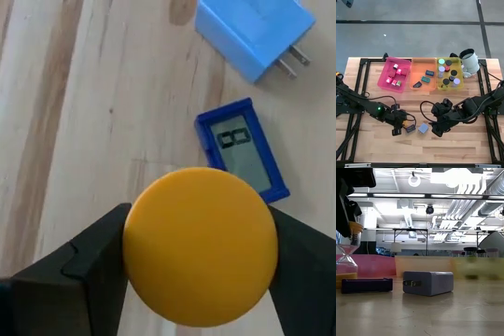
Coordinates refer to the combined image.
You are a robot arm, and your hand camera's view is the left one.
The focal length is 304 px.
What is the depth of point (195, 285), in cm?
8.0
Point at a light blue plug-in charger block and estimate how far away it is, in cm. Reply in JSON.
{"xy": [256, 34], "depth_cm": 17.2}
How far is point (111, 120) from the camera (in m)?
0.19
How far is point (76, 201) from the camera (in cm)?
18.2
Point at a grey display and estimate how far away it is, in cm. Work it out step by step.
Pixel: (243, 148)
Opposite edges: (225, 163), (256, 150)
Apparent span = √((256 - 225)² + (163 - 150)²) = 34 px
True span ≈ 2.0 cm
Depth = focal length · true span / apparent span = 304 · 2.0 / 34 = 17.9 cm
